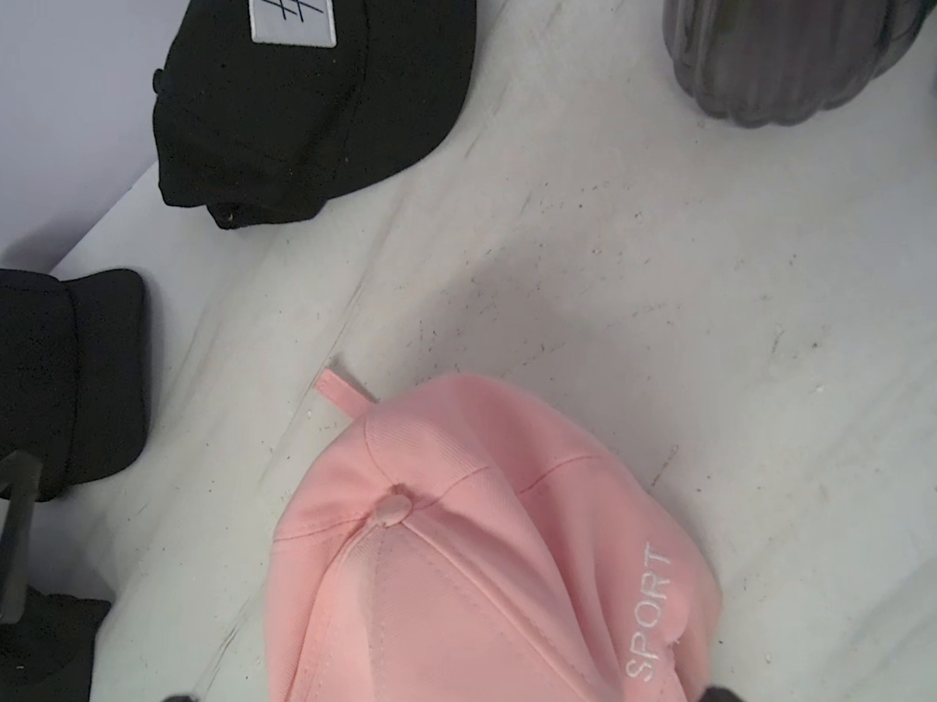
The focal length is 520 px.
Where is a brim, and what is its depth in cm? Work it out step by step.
Position in the image: (111, 419)
Edge pixels: (105, 271), (105, 476)
Span in the image = 476 - 271 = 205 px
True span: about 17.3 cm
Depth = focal length * true span / span in the image = 520 * 17.3 / 205 = 43.9 cm
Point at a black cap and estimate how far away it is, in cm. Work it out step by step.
Position in the image: (282, 125)
Edge pixels: (157, 98), (464, 98)
Span in the image = 464 - 157 = 307 px
True span: about 19.7 cm
Depth = focal length * true span / span in the image = 520 * 19.7 / 307 = 33.4 cm
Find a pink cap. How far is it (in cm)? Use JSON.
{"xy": [488, 586], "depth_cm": 16.9}
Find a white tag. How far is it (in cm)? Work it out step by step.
Position in the image: (292, 18)
Edge pixels: (249, 6), (332, 12)
Span in the image = sqrt((332 - 249)^2 + (12 - 6)^2) = 83 px
True span: about 5.1 cm
Depth = focal length * true span / span in the image = 520 * 5.1 / 83 = 32.0 cm
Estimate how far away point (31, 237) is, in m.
0.54
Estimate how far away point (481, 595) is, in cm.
17.0
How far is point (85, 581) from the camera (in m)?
0.48
